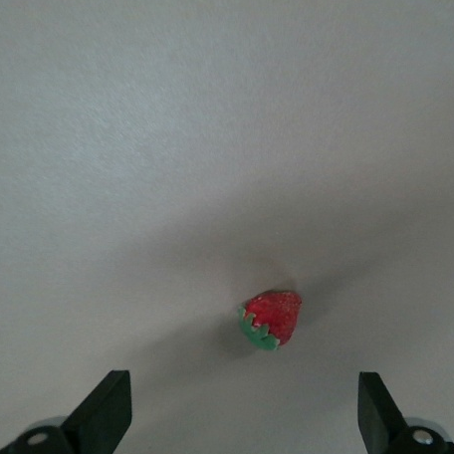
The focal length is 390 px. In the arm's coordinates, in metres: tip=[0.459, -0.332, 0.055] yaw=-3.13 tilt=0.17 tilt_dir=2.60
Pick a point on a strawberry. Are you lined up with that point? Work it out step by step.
Strawberry: pixel (270, 315)
Where the gripper would land: (237, 323)
Offset right in the picture: about 0.016 m
Offset up in the picture: about 0.014 m
Picture right, in the arm's axes = (cos(yaw), sin(yaw)) = (cos(-3.13), sin(-3.13)) = (-1.000, -0.012)
Picture up, in the arm's axes = (-sin(yaw), cos(yaw)) = (0.012, -1.000)
Move = offset right * picture right + offset up * picture up = 0.016 * (-1.000, -0.012) + 0.014 * (0.012, -1.000) = (-0.016, -0.014) m
New position = tip + move = (0.459, -0.332) + (-0.016, -0.014) = (0.443, -0.346) m
Length of the move = sqrt((-0.016)^2 + (-0.014)^2) = 0.021 m
Lined up (within 0.02 m)? 0.021 >= 0.02, so no
